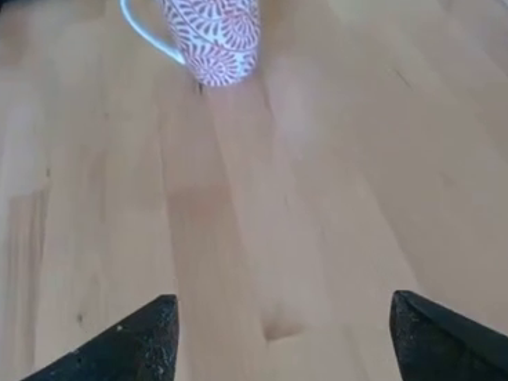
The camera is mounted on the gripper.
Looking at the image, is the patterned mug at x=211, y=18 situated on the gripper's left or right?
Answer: The answer is left.
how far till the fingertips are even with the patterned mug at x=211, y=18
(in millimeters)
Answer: Around 284 mm forward.
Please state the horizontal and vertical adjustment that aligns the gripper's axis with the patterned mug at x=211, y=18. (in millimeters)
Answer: Go 36 mm left and 96 mm up.
